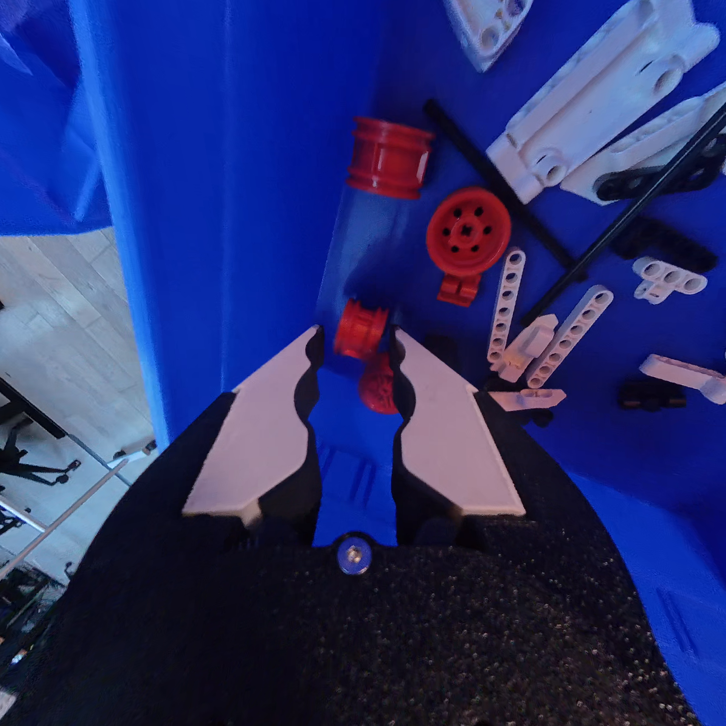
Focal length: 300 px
foreground pick, the blue bin at <243, 196> vs the surface at <612, 388>: The blue bin at <243, 196>.
the surface at <43, 436> distance from lens: 73.8 inches.
the surface at <28, 432>/the surface at <358, 315> farther from lens: The surface at <28, 432>.
the surface at <686, 418>-the surface at <452, 249> closer to camera: The surface at <452, 249>.
